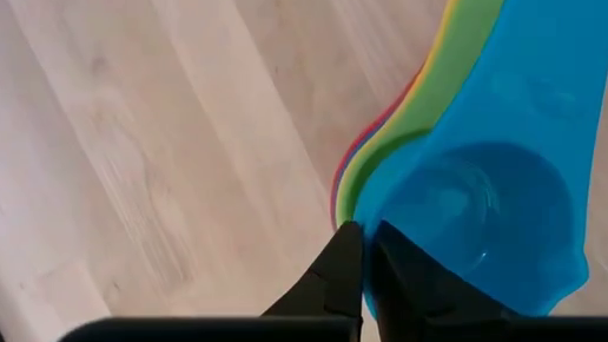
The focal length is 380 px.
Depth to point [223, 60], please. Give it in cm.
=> It's about 22.5 cm away.
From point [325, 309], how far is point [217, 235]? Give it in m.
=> I'd say 0.193 m.
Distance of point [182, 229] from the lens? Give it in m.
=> Close to 0.251 m.
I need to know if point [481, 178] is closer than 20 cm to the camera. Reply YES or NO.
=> YES.
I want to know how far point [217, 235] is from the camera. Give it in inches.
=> Estimated at 9.6 in.
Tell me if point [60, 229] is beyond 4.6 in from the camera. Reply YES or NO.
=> YES.
